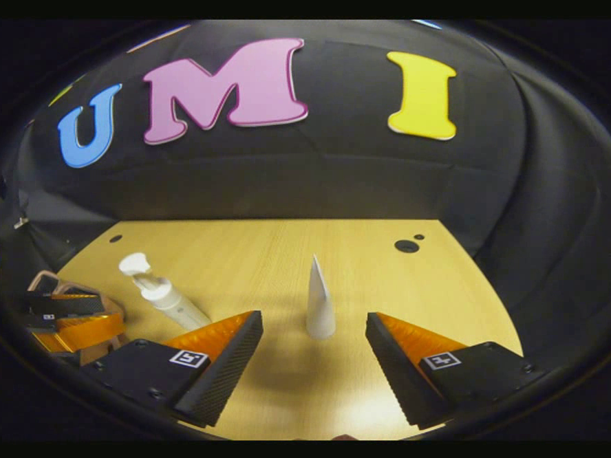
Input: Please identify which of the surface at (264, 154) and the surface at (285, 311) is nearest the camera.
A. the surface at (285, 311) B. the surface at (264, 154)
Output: A
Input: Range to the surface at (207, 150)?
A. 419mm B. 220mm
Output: A
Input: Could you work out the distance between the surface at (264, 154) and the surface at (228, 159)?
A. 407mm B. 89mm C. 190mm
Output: B
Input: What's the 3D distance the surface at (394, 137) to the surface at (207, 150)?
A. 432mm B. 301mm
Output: A
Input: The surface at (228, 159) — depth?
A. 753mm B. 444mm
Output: B
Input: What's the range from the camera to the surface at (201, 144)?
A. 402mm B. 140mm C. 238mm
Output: A
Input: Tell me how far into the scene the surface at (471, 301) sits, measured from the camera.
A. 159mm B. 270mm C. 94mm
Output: B
